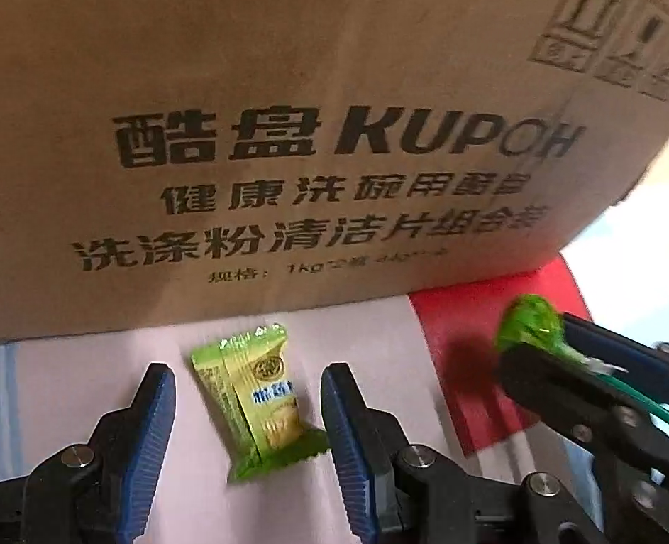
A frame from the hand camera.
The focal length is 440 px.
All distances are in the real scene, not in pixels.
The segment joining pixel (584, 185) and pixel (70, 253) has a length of 143 millimetres.
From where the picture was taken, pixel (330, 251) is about 115 millimetres away.
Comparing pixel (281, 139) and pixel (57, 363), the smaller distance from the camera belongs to pixel (281, 139).
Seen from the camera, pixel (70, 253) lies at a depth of 83 millimetres.
